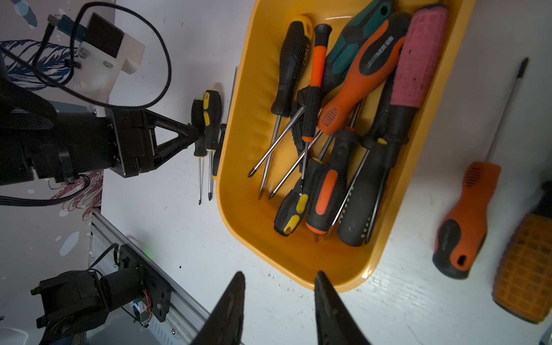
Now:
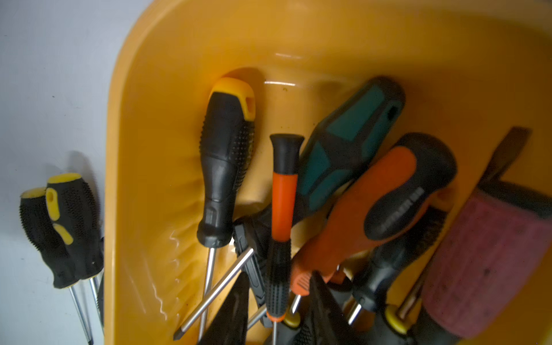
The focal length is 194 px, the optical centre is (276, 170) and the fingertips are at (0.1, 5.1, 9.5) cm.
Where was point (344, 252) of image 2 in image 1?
[350, 91]
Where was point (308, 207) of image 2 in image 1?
[332, 71]
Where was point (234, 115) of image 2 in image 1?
[299, 31]
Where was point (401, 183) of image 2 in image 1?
[380, 36]
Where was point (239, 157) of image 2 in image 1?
[299, 55]
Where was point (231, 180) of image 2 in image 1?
[294, 70]
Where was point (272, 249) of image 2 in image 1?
[309, 90]
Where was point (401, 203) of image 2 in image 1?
[380, 47]
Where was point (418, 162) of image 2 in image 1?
[390, 23]
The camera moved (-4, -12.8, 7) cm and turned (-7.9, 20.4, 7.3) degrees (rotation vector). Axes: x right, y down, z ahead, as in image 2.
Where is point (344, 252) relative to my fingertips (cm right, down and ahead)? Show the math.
In image 1: (350, 91)
Lens distortion: small, but non-square pixels can throw off triangulation
Estimated depth ≈ 9.6 cm
Right of the camera ≈ 3.4 cm
Down from the camera ≈ 3.8 cm
Offset = (right, down, depth) - fingertips = (3.4, 3.8, 9.6) - (0.1, 5.1, 9.5) = (3.3, -1.3, 0.1) cm
Between the fingers? maybe
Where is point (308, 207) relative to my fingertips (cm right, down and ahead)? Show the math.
In image 1: (332, 71)
Lens distortion: small, but non-square pixels can throw off triangulation
Estimated depth ≈ 9.9 cm
Right of the camera = (x - centre x) · depth / focal length = (308 - 276) · 9.9 / 194 = 1.6 cm
Down from the camera = (y - centre y) · depth / focal length = (207 - 170) · 9.9 / 194 = 1.9 cm
Offset = (right, down, depth) - fingertips = (1.6, 1.9, 9.9) - (0.1, 5.1, 9.5) = (1.5, -3.2, 0.4) cm
Between the fingers? no
